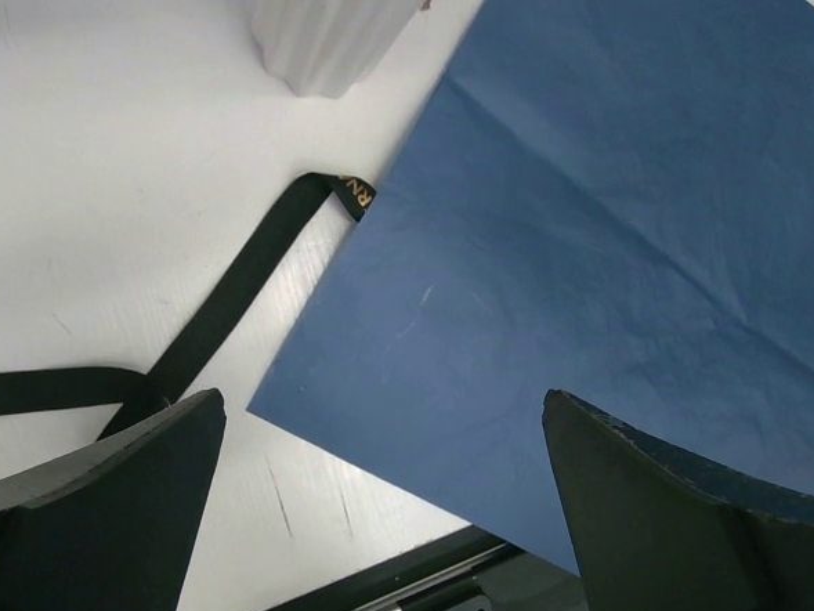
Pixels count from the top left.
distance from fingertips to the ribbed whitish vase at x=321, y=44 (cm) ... 22.1
